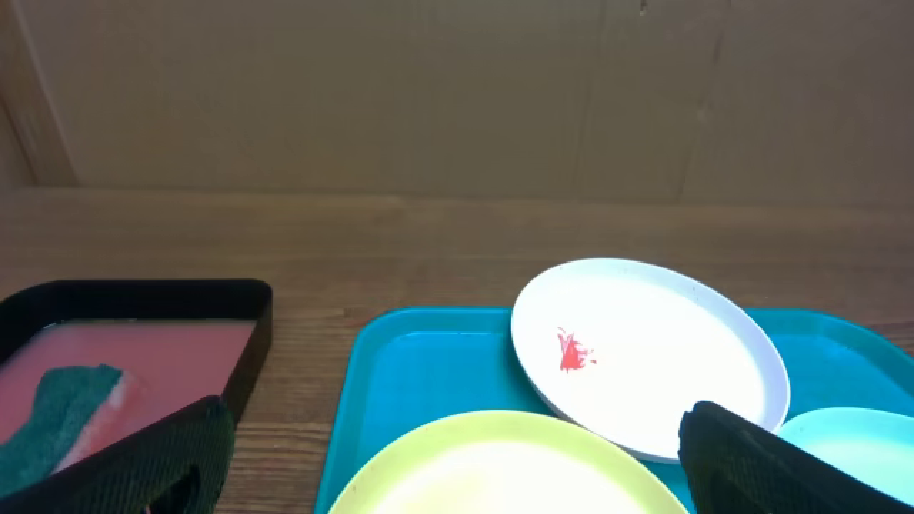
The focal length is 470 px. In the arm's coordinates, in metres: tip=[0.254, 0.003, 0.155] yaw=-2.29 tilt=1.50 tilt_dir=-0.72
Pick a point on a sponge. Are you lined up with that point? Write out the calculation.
Sponge: pixel (64, 407)
Where the gripper would land if lowered straight down: below the picture
Offset right in the picture ≈ -0.219 m
Offset up in the picture ≈ 0.118 m
Picture right, in the arm's axes = (cos(yaw), sin(yaw)) = (cos(-2.29), sin(-2.29)) = (-0.659, -0.752)
Picture up, in the arm's axes = (-sin(yaw), cos(yaw)) = (0.752, -0.659)
Move = offset right · picture right + offset up · picture up = -0.219 · (-0.659, -0.752) + 0.118 · (0.752, -0.659) = (0.233, 0.087) m
Target = tip + move = (0.254, 0.003) + (0.233, 0.087) = (0.487, 0.090) m
Length of the move = √(0.233² + 0.087²) = 0.249 m
Lined up (within 0.02 m)? 0.249 ≥ 0.02, so no
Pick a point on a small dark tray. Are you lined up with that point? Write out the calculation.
Small dark tray: pixel (144, 291)
Where the gripper would land if lowered straight down: below the picture
Offset right in the picture ≈ -0.236 m
Offset up in the picture ≈ 0.228 m
Picture right, in the arm's axes = (cos(yaw), sin(yaw)) = (cos(-2.29), sin(-2.29)) = (-0.659, -0.752)
Picture up, in the arm's axes = (-sin(yaw), cos(yaw)) = (0.752, -0.659)
Move = offset right · picture right + offset up · picture up = -0.236 · (-0.659, -0.752) + 0.228 · (0.752, -0.659) = (0.327, 0.027) m
Target = tip + move = (0.254, 0.003) + (0.327, 0.027) = (0.581, 0.030) m
Length of the move = √(0.327² + 0.027²) = 0.328 m
Lined up (within 0.02 m)? 0.328 ≥ 0.02, so no
